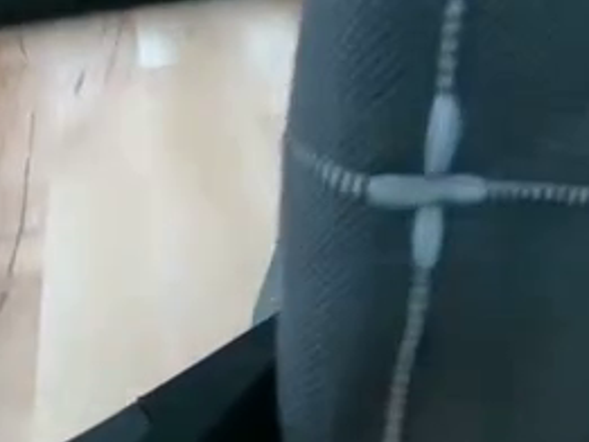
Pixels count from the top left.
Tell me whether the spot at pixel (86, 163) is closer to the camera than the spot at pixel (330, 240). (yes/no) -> no
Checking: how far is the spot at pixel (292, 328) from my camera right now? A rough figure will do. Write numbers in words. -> seven centimetres
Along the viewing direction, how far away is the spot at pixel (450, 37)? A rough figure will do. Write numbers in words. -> six centimetres
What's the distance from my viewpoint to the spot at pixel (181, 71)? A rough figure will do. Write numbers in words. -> forty-one centimetres
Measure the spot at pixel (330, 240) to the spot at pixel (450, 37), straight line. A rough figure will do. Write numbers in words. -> two centimetres
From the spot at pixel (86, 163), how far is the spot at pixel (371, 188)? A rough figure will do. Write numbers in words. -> twenty-nine centimetres
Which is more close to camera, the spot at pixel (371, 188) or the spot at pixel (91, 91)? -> the spot at pixel (371, 188)
